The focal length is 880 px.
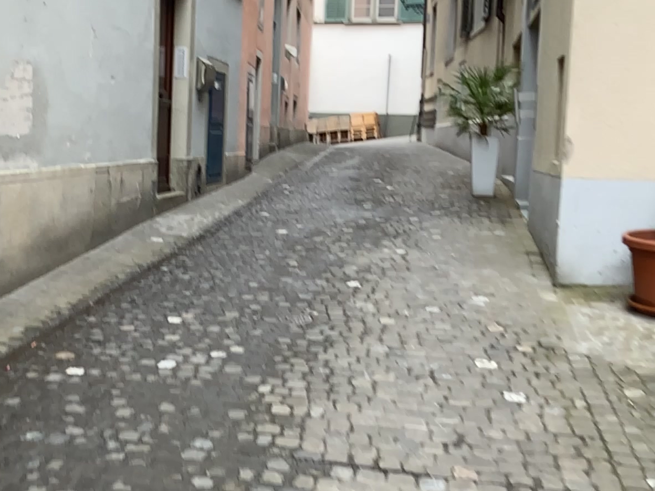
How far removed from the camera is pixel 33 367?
397cm

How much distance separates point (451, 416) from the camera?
3.69m

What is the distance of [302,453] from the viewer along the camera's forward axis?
3.27 meters

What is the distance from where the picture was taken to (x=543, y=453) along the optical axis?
339 centimetres

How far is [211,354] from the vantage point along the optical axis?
4265mm

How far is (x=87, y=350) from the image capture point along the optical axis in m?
4.23

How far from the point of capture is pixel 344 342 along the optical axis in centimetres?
453

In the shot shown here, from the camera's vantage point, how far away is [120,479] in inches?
118

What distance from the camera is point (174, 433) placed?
11.1 ft

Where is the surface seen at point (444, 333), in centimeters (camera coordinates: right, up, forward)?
(61, -47, 474)
